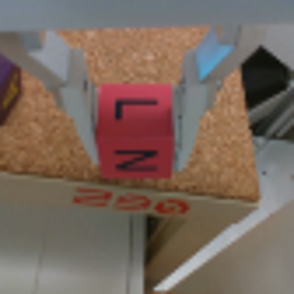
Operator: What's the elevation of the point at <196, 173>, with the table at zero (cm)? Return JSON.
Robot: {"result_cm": 0.0}
